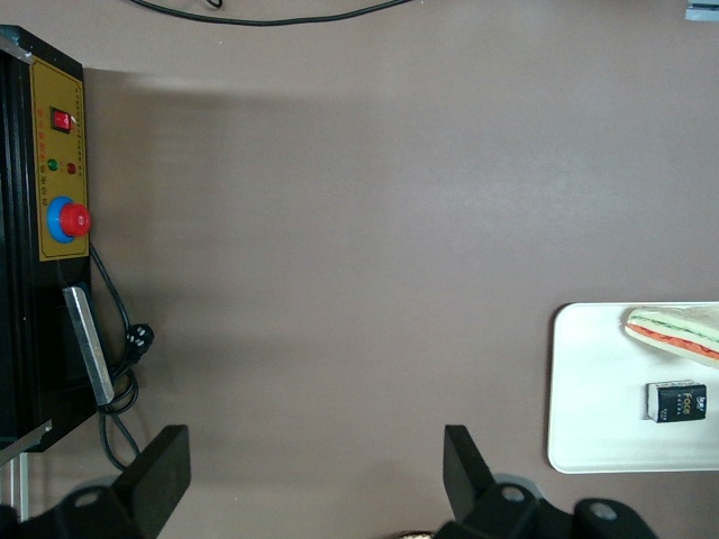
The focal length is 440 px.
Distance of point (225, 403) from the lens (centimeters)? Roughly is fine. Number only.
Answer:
61
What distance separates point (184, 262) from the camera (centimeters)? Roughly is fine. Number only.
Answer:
58
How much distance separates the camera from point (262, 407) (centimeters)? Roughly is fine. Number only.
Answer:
61
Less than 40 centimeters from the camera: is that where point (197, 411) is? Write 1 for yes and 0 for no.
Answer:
0
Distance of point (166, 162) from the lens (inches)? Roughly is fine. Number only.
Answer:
22
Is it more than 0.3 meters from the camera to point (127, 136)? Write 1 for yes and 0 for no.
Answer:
1
